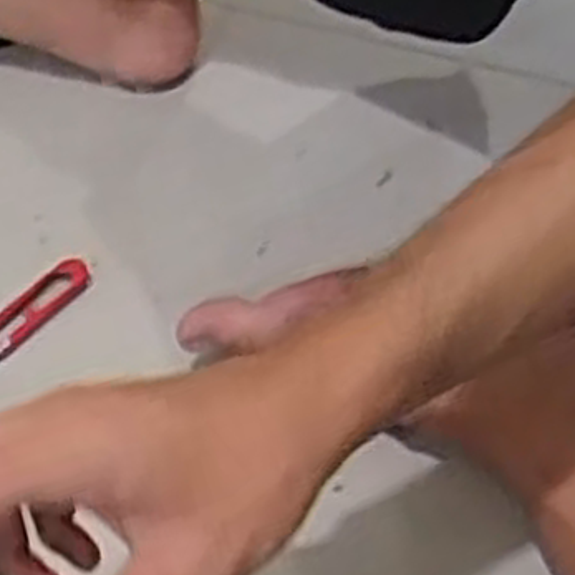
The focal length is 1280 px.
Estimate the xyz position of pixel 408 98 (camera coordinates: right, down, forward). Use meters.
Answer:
(0.071, -0.112, 0.770)

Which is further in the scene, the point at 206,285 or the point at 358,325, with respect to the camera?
the point at 206,285

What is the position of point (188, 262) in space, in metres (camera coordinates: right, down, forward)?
(-0.054, -0.013, 0.689)

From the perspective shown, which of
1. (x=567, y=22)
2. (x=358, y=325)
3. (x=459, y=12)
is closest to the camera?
(x=358, y=325)

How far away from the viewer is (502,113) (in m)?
0.760

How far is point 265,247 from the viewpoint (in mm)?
692

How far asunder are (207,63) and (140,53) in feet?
0.156

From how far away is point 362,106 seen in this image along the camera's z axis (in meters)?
0.766

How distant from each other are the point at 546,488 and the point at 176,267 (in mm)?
233

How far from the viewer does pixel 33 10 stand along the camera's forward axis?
0.752 meters

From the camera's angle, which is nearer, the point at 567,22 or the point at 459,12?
the point at 459,12

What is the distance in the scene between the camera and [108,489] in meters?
0.385

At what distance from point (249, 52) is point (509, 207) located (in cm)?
40.9

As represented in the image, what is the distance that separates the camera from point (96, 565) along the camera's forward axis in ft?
1.452

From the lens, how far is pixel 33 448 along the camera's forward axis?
1.268ft

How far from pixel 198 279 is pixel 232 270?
19 mm

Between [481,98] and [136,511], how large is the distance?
0.453 meters

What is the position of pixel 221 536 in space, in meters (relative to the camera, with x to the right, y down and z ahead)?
(-0.020, 0.075, 0.386)

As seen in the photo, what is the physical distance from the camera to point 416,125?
754 mm

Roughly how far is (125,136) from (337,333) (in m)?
0.375

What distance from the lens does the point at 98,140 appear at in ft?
2.468

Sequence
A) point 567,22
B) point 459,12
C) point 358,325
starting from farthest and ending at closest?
point 567,22, point 459,12, point 358,325
